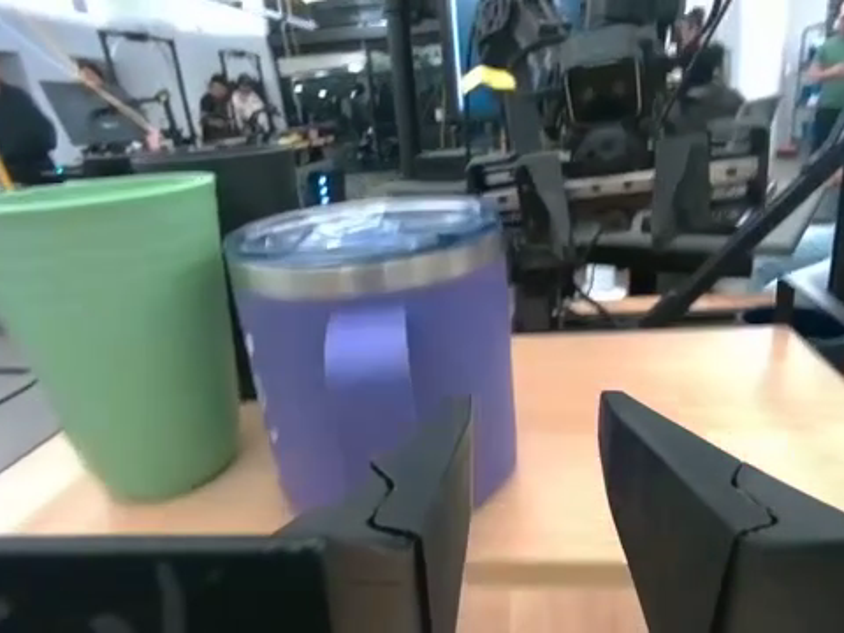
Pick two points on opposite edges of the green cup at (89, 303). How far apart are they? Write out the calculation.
Actual size ≈ 13.4 cm
Edges: (76, 183), (111, 492)
Apparent size = √((111 - 76)² + (492 - 183)²) = 311 px
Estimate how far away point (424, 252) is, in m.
0.17
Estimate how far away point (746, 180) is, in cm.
34.2
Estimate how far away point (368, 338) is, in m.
0.15
